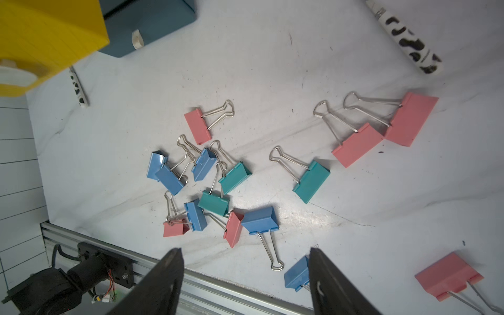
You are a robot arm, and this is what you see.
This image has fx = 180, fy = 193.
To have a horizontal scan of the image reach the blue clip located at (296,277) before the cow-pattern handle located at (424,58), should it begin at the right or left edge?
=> Left
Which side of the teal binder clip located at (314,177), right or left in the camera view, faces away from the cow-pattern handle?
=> Left
